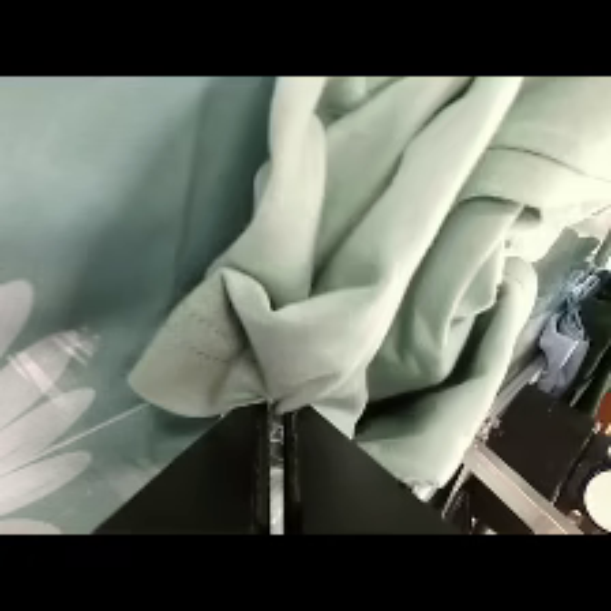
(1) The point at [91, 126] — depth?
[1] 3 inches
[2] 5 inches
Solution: [2] 5 inches
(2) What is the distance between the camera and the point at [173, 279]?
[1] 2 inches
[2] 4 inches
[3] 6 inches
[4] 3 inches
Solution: [3] 6 inches
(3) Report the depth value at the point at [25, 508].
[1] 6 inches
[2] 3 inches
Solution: [1] 6 inches
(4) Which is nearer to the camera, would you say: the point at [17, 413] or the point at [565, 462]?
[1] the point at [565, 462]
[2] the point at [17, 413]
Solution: [2] the point at [17, 413]
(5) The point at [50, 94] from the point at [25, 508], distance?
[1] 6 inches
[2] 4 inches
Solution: [2] 4 inches
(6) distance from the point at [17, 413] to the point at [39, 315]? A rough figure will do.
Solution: 1 inch
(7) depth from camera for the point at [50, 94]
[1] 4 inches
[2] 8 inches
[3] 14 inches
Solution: [1] 4 inches
